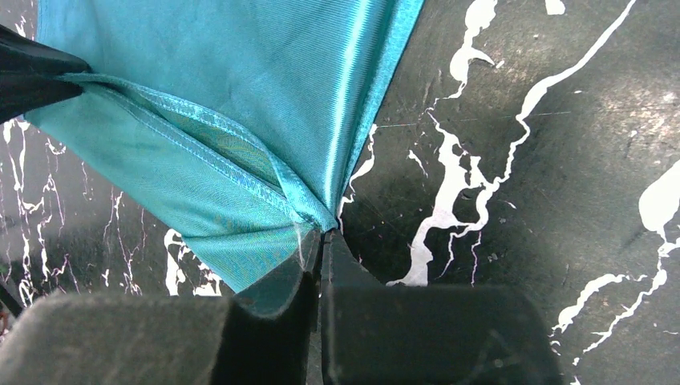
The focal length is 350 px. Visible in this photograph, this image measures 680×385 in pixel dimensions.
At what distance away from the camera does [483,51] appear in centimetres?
11.1

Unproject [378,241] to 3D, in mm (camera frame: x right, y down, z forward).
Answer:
(16, 18, 143)

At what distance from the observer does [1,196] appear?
1.082 ft

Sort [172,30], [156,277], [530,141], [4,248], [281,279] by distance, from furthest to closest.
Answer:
1. [4,248]
2. [156,277]
3. [172,30]
4. [530,141]
5. [281,279]

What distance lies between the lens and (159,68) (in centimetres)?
18.0

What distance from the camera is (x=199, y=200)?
17.9 cm

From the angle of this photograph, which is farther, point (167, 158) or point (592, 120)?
point (167, 158)

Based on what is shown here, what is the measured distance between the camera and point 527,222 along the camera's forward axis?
0.377ft

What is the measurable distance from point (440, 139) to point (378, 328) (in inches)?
4.03

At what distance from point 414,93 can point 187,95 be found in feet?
0.380

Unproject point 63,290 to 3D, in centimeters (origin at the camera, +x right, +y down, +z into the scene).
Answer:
(-24.7, 8.4, 30.6)

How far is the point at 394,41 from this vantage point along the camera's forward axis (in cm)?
12.3

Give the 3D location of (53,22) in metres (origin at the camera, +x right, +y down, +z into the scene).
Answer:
(-0.183, -0.111, 0.219)

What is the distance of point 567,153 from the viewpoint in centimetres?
10.6

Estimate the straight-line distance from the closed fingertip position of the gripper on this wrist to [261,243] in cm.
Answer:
3.7

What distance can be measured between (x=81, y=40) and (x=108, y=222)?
0.119 m

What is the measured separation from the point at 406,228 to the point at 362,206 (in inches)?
0.79

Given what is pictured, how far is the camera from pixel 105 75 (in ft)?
0.629

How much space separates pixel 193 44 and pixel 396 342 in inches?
6.92

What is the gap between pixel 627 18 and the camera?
0.093 meters

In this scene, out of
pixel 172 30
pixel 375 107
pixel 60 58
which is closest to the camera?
pixel 375 107

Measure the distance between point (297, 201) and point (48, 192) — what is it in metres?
0.255

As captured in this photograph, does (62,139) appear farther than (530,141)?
Yes

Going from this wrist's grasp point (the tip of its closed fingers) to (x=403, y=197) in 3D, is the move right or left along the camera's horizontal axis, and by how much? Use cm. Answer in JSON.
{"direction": "right", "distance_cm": 3.2}

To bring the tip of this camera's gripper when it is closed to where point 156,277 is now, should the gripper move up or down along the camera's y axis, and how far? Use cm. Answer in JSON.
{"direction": "down", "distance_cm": 3.7}

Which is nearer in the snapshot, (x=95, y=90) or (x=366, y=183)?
(x=366, y=183)

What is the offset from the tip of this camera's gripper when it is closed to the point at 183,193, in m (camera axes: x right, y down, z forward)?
(-0.076, -0.019, 0.035)
